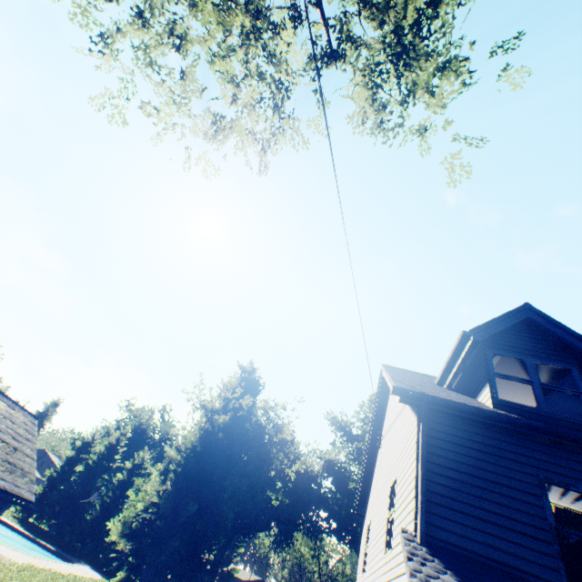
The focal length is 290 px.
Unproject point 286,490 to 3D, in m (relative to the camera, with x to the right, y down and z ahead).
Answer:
(-0.70, 33.98, 49.53)

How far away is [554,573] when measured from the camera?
14.5 ft

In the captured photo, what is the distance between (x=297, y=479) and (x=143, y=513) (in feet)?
93.9

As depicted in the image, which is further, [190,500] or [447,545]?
[190,500]

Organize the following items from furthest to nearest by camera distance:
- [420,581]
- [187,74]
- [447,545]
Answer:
[187,74] > [447,545] > [420,581]

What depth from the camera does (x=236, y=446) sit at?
29.0 meters

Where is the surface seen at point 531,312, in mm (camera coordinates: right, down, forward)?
(6503, 578, 7867)

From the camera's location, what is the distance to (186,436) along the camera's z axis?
32.6m

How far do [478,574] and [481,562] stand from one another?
1.18 ft

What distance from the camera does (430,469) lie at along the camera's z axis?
18.1 ft

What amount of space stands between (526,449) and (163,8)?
12430 millimetres

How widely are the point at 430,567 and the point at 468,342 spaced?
4.99m

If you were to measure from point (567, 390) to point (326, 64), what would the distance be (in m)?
10.3

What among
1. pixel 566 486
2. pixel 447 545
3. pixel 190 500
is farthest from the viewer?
pixel 190 500

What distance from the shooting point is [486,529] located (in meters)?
4.83

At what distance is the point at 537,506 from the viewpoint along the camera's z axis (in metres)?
5.02

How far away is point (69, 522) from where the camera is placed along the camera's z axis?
38.1m

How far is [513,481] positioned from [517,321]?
13.3 ft

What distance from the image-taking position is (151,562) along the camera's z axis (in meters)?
25.7

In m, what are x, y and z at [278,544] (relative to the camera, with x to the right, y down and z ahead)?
(-2.25, 46.32, 53.22)

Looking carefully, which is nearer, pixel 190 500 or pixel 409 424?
pixel 409 424

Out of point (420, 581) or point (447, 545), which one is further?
point (447, 545)

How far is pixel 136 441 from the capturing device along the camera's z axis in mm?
61219
